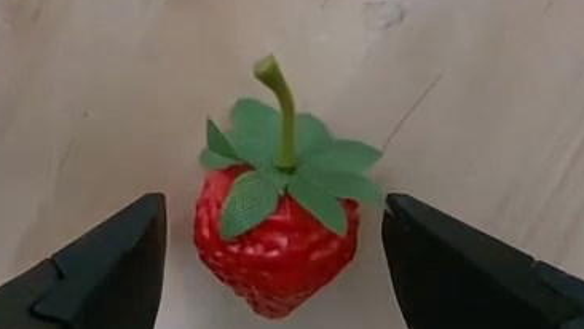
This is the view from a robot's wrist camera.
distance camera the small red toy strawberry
3.7 inches
